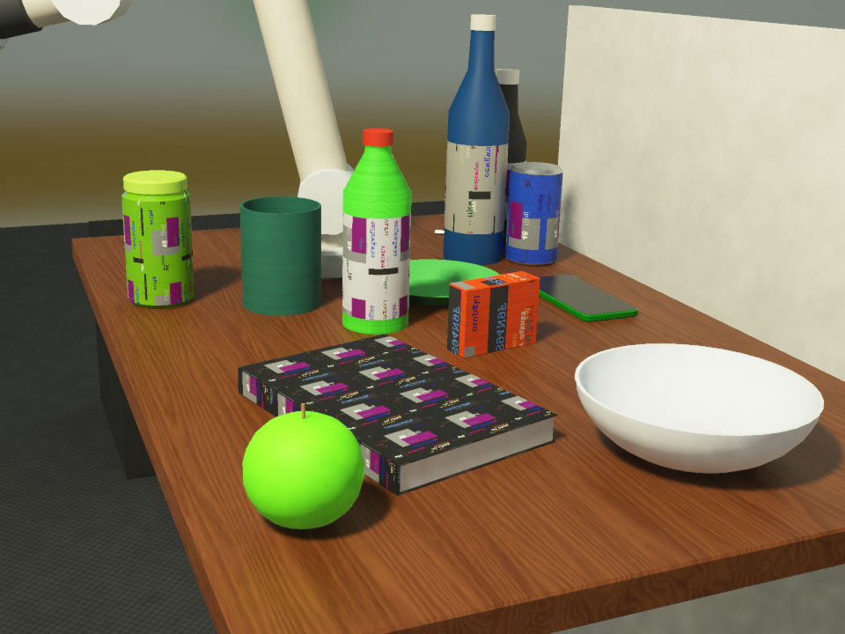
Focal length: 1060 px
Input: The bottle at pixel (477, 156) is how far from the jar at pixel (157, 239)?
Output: 16.0 in
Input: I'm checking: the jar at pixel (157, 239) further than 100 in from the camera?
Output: nope
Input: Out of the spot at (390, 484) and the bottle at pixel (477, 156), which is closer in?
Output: the spot at (390, 484)
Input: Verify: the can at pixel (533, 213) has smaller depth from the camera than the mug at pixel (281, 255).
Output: nope
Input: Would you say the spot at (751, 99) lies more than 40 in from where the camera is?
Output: yep
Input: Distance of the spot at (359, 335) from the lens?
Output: 42.3 in
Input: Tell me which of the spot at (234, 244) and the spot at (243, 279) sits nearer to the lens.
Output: the spot at (243, 279)
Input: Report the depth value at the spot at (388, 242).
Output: 41.4 in
